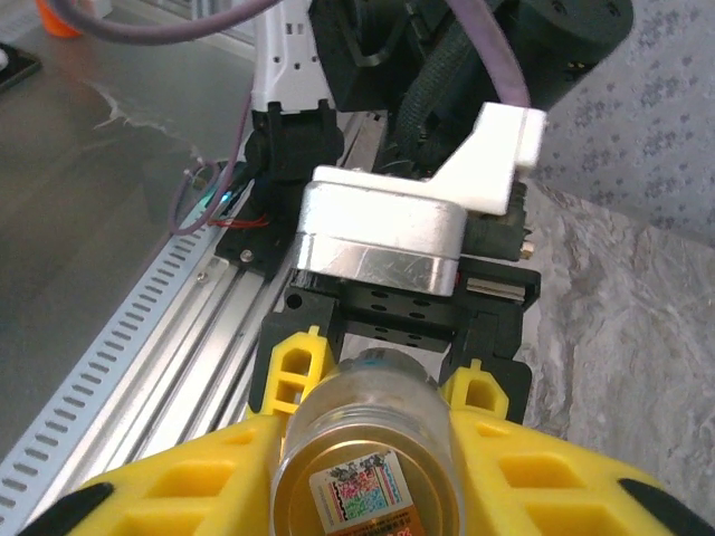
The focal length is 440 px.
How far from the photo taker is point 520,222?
11.4 cm

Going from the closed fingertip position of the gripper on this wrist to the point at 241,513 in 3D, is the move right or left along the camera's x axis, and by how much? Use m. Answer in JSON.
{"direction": "left", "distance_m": 0.018}

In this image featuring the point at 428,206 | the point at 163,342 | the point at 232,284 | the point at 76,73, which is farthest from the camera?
the point at 76,73

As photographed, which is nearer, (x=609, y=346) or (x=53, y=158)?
(x=53, y=158)

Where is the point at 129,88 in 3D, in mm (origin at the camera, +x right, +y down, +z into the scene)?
(-306, -240, 576)

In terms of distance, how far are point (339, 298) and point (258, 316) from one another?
28.8cm

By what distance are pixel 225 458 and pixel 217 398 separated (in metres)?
0.347

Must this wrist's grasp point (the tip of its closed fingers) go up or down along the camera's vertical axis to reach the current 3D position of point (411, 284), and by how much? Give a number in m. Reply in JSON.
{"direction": "up", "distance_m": 0.032}

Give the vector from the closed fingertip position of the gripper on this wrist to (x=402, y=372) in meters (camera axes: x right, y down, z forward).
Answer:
(0.011, -0.007, 0.025)

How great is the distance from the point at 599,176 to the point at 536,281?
2.195ft

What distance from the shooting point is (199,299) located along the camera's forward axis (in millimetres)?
438

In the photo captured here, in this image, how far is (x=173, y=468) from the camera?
0.230ft

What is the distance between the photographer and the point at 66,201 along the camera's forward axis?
46.3cm

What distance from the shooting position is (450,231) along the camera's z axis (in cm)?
10.5

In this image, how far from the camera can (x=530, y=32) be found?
0.457 feet

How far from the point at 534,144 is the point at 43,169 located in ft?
1.786

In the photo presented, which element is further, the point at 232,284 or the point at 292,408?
the point at 232,284

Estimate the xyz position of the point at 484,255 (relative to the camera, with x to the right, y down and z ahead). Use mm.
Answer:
(33, -3, 114)

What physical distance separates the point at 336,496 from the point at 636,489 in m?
0.050

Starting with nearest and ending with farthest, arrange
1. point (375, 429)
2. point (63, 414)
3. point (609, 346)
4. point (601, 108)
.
point (375, 429)
point (63, 414)
point (609, 346)
point (601, 108)

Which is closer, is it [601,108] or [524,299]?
[524,299]

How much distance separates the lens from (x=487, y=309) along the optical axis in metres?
0.162

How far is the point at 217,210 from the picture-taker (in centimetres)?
48.5

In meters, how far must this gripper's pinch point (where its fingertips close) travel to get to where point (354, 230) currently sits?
0.047

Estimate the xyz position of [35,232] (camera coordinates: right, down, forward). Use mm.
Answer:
(-326, -36, 435)

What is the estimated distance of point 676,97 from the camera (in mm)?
601

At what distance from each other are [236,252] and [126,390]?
16.9 centimetres
